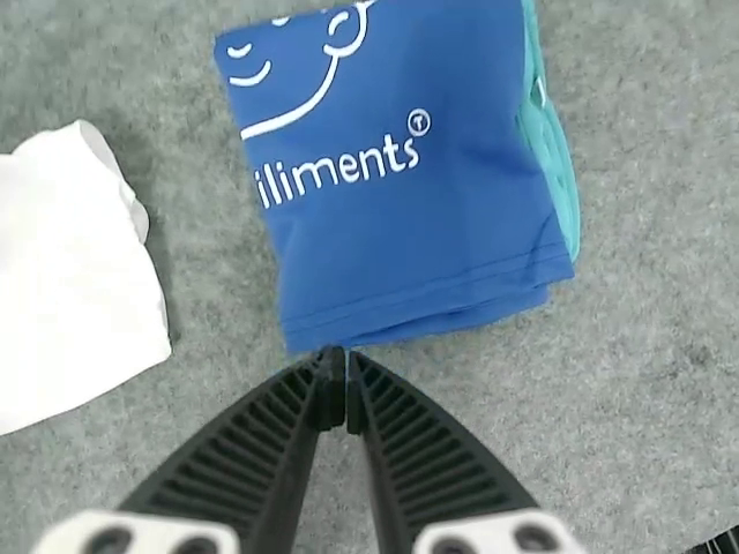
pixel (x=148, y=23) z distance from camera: 28.6 centimeters.
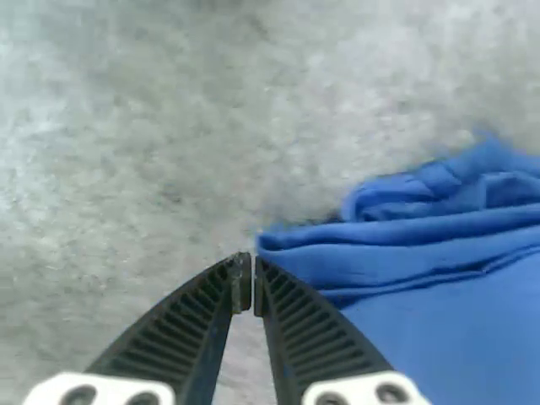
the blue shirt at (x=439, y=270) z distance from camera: 14.2 centimeters.
